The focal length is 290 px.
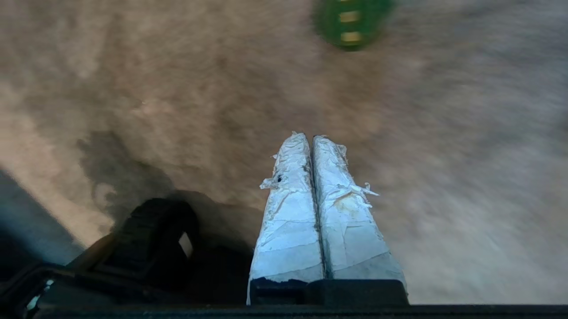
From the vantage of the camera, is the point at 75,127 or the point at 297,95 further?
the point at 75,127

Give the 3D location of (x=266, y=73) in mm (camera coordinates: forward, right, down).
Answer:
(333, -21, -105)

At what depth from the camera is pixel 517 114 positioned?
28.8cm

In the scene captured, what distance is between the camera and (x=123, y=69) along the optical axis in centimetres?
38.3

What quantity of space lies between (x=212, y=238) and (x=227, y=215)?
8.3 cm

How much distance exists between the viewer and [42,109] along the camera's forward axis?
0.469 meters

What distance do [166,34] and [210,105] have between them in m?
0.096

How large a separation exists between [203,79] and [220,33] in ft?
0.209

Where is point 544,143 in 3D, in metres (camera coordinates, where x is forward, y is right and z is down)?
(0.299, 0.273, -0.021)

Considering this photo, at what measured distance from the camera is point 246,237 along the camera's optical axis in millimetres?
530

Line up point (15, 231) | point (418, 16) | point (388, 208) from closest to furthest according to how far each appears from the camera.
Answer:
point (418, 16) < point (388, 208) < point (15, 231)

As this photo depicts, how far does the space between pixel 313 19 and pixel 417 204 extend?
0.885 ft

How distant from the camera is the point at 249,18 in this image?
30.3 centimetres

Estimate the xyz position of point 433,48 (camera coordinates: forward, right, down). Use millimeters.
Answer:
(275, 144, -111)

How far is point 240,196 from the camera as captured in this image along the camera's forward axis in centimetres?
46.8

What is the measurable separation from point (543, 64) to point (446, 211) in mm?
198

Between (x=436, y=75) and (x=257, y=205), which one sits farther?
(x=257, y=205)

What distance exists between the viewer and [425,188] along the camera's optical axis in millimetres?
369

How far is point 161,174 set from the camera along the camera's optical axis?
1.595 ft

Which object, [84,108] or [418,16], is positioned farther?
[84,108]

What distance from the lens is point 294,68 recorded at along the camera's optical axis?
0.322 metres

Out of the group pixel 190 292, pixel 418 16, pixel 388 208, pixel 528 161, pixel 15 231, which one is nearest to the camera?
pixel 418 16

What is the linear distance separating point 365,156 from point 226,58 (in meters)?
0.207
